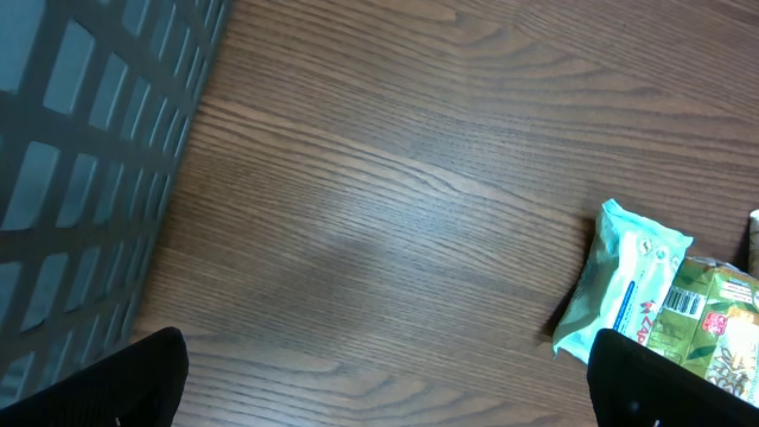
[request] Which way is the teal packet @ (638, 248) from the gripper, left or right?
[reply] I'm going with right.
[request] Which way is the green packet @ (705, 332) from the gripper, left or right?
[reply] I'm going with right.
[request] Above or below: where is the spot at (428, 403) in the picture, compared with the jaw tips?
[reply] The spot at (428, 403) appears below the jaw tips in the picture.
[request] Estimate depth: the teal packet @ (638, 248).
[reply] It's 281 mm away.
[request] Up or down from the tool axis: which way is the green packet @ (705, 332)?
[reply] It's down.
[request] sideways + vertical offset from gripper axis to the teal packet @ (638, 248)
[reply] Move 190 mm right and 74 mm down.
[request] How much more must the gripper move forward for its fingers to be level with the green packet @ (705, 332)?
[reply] 152 mm ahead.
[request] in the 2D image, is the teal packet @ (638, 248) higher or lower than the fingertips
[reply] The teal packet @ (638, 248) is higher in the 2D image.
